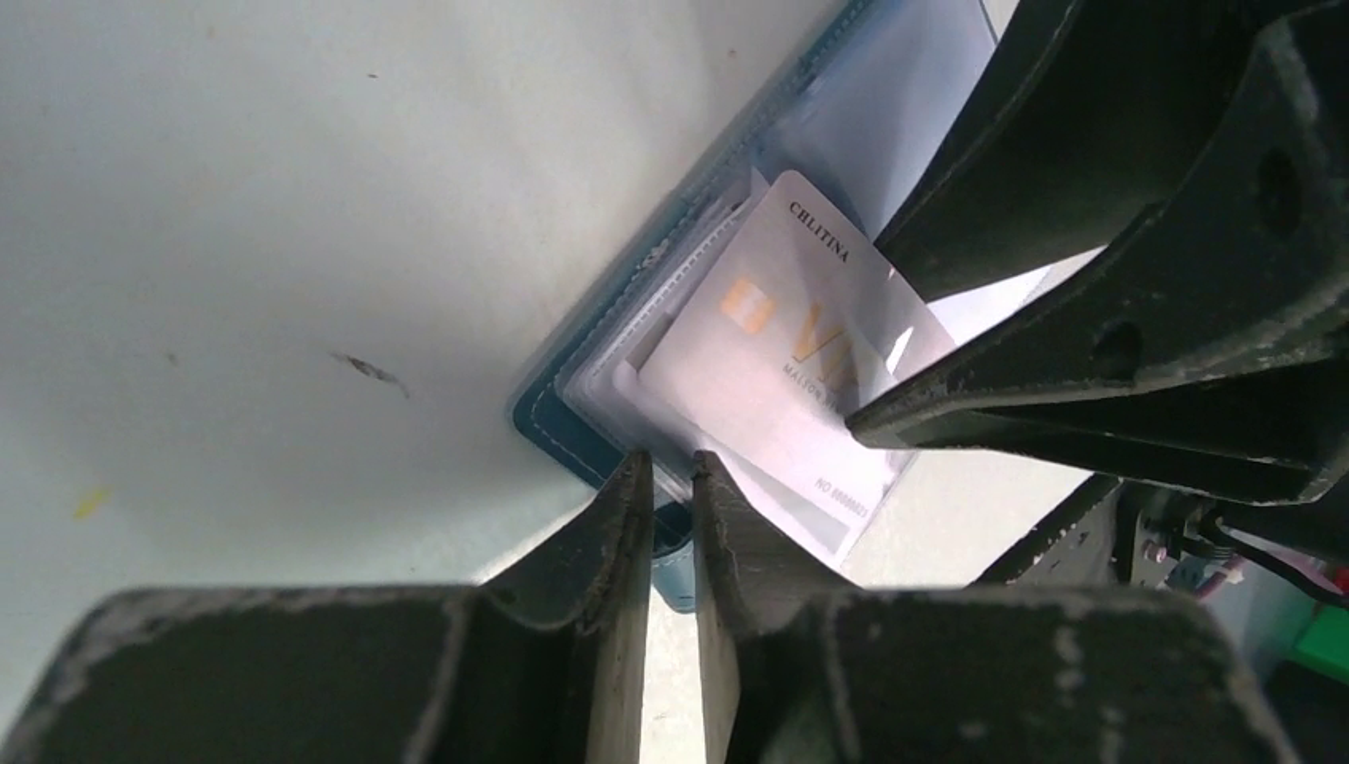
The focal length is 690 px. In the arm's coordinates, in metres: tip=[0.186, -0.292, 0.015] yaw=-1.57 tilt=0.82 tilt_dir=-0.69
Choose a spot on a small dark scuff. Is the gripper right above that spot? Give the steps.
Small dark scuff: at (368, 370)
Going straight down, the gripper lands at: (646, 452)
Error right in the picture ≈ -0.057 m
Error up in the picture ≈ 0.029 m
Picture right, in the arm's axes = (cos(yaw), sin(yaw)) = (cos(-1.57), sin(-1.57)) = (0.001, -1.000)
Picture up, in the arm's axes = (-sin(yaw), cos(yaw)) = (1.000, 0.001)
Move = error right × picture right + error up × picture up = -0.057 × (0.001, -1.000) + 0.029 × (1.000, 0.001) = (0.029, 0.057) m
Target = tip + move = (0.186, -0.292) + (0.029, 0.057) = (0.215, -0.235) m
Distance to move = √(0.029² + 0.057²) = 0.064 m
Lined up (within 0.02 m)? 0.064 ≥ 0.02, so no
